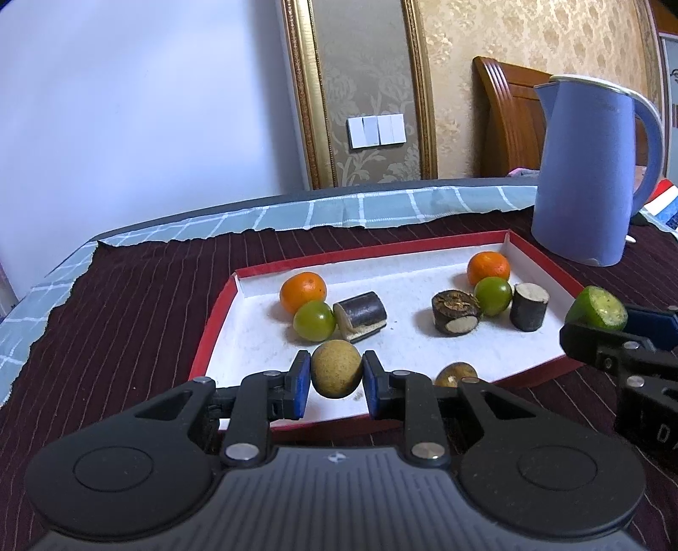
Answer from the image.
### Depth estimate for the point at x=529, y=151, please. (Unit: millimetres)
Roughly 910 mm from the viewpoint.

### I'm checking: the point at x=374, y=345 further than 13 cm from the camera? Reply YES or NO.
YES

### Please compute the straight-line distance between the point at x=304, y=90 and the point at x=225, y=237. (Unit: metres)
Estimated: 0.499 m.

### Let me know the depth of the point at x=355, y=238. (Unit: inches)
About 16.6 in.

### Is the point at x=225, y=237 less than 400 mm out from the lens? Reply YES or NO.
NO

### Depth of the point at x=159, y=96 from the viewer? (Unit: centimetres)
70.9 cm, roughly.

